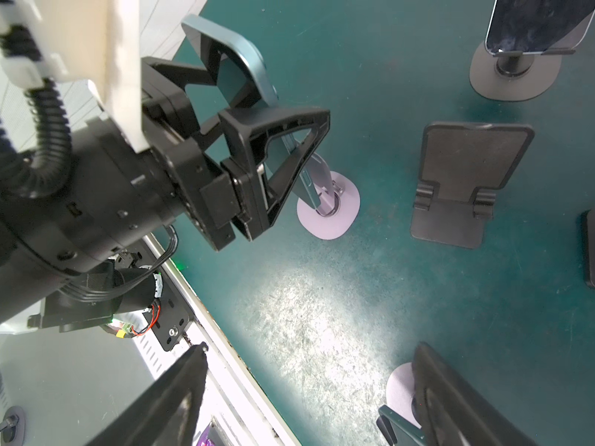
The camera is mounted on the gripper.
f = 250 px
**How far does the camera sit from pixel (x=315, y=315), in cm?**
Roughly 32.0 cm.

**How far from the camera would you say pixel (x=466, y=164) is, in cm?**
Roughly 19.6 cm.

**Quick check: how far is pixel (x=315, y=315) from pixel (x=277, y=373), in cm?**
Roughly 8.8 cm.

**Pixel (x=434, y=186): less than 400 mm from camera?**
Yes.

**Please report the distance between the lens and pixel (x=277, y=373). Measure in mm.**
Roughly 330 mm.

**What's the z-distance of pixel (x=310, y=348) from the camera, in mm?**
Roughly 317 mm.

